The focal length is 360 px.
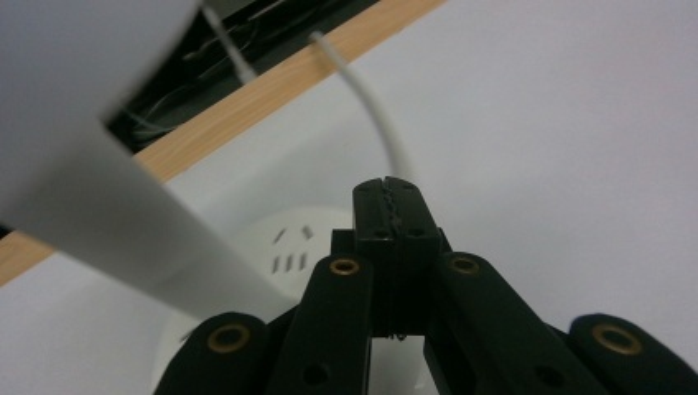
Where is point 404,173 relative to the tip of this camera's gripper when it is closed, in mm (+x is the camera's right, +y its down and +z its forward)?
(22, -21, 90)

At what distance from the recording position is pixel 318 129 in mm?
248

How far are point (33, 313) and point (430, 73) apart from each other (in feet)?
1.013

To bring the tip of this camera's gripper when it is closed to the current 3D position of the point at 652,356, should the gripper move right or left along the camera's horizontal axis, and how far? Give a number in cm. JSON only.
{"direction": "right", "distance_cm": 3.6}

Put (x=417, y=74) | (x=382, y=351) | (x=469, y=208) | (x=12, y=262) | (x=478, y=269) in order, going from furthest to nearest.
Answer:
(x=12, y=262)
(x=417, y=74)
(x=469, y=208)
(x=382, y=351)
(x=478, y=269)

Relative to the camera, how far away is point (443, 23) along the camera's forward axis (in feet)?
0.903

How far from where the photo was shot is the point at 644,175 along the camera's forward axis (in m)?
0.162

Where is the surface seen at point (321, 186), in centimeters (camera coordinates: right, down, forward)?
(-1.7, -0.7, 21.7)

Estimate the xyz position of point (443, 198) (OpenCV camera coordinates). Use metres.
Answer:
(0.049, 0.000, 0.187)

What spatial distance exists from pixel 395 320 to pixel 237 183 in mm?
185

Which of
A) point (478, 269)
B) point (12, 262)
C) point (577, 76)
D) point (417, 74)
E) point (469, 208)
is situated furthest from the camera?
point (12, 262)

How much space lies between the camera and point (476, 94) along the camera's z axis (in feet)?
0.729

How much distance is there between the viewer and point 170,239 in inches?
3.37

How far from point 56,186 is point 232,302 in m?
0.058

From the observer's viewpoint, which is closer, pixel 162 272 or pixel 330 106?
pixel 162 272

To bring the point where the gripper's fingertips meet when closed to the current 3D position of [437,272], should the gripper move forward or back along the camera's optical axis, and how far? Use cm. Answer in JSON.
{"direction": "back", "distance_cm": 4.0}

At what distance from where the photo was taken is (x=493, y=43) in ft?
0.802

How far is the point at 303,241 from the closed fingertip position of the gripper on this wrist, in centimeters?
5.5

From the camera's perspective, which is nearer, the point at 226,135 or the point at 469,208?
the point at 469,208

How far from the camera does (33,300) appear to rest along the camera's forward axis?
240 mm

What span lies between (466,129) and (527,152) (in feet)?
0.120

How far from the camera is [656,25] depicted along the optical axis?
0.690 ft

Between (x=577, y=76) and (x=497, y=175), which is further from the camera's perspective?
(x=577, y=76)

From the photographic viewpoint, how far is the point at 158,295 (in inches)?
3.64

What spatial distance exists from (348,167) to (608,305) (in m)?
0.144

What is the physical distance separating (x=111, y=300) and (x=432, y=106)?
23.4 centimetres

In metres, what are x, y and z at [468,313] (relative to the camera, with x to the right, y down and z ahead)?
(0.020, 0.020, 0.060)
